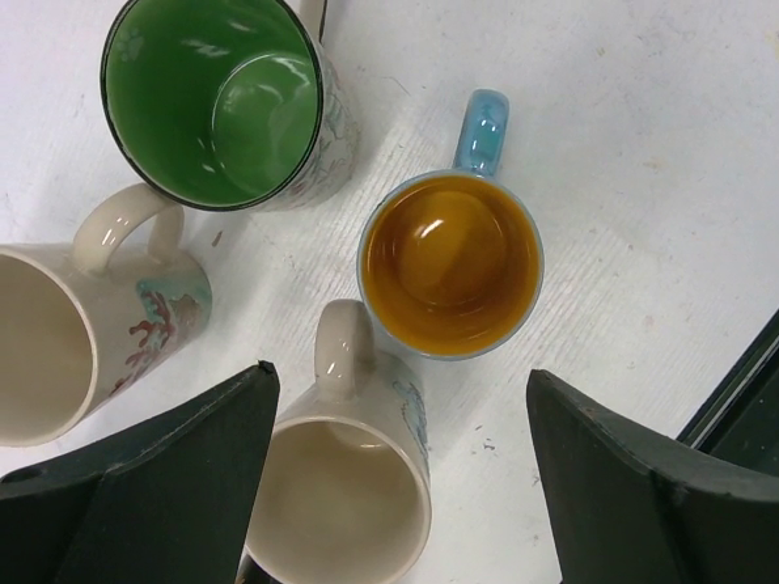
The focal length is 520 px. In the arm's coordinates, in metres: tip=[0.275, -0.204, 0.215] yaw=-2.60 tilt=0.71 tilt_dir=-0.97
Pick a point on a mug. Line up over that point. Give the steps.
Mug: at (94, 314)
Where the gripper would land: (427, 293)
Gap right in the image ≈ -0.143 m
Gap up in the image ≈ 0.005 m (measured in the arm's xy plane; from this camera angle, the point appears below the landing spot)
Image right, in the arm's axes = (cos(yaw), sin(yaw)) = (cos(-2.60), sin(-2.60)) = (-0.857, -0.516)
Image up, in the arm's axes = (-sin(yaw), cos(yaw)) = (0.516, -0.857)
Move = gap right · image right + gap up · image up = -0.143 · (-0.857, -0.516) + 0.005 · (0.516, -0.857) = (0.125, 0.070) m
Goal = tip + move = (0.275, -0.204) + (0.125, 0.070) = (0.400, -0.134) m
Length of the move = √(0.125² + 0.070²) = 0.143 m
Already lined up (within 0.02 m)? 0.143 ≥ 0.02, so no
